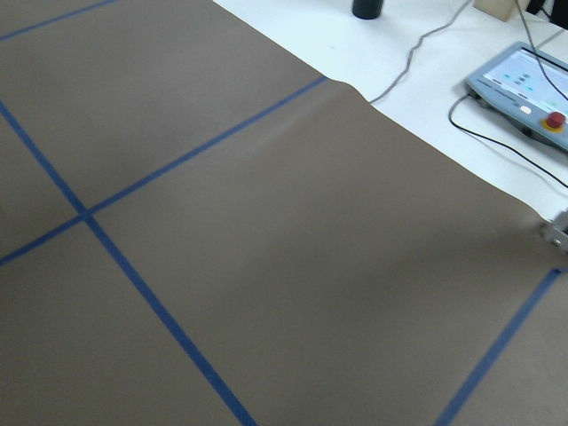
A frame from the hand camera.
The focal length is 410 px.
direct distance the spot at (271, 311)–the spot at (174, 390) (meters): 0.111
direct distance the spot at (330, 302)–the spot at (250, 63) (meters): 0.411
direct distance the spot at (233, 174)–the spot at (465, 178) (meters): 0.294
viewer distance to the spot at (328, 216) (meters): 0.478
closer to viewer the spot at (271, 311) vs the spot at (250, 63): spot at (271, 311)
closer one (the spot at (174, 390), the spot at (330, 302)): spot at (174, 390)
